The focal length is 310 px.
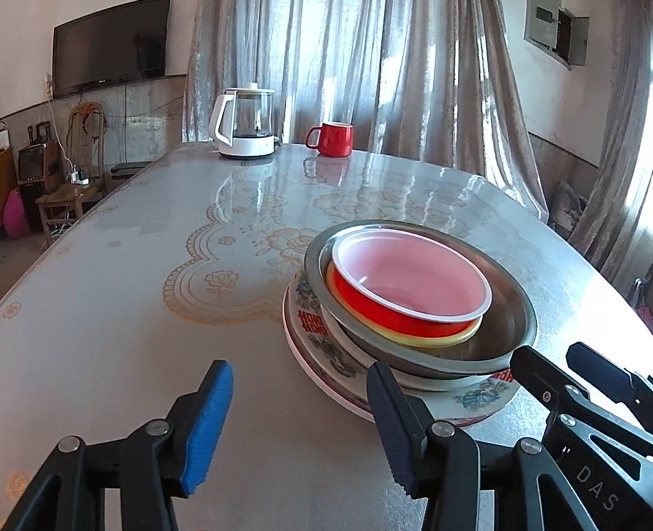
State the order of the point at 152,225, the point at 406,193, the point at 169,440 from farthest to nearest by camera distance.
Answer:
the point at 406,193
the point at 152,225
the point at 169,440

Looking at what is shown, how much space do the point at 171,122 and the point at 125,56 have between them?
62.1 cm

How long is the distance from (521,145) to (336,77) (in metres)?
1.262

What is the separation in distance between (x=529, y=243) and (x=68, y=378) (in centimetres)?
69.3

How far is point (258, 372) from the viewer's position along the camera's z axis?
204mm

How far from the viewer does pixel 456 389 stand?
0.557 feet

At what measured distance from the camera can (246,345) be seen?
224 millimetres

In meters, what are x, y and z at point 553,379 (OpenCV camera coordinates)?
(0.103, 0.048, 0.105)

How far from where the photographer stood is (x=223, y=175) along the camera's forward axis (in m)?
0.562

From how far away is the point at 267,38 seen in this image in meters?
1.451

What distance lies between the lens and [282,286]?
0.959ft

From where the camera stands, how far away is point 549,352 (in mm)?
263

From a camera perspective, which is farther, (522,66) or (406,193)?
(522,66)

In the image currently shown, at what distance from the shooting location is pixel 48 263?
26.3 centimetres

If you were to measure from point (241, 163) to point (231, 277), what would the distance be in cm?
43.8

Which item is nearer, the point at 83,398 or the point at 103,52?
the point at 83,398

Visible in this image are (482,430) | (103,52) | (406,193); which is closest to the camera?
(482,430)

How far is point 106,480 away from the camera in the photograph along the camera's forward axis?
0.051m

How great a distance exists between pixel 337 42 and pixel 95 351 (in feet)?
6.299

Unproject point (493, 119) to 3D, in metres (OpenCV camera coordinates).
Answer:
(1.056, -0.916, 1.597)

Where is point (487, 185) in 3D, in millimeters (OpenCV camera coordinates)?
(493, -248, 842)

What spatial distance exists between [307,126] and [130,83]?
1.256 m

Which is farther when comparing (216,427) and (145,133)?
(145,133)
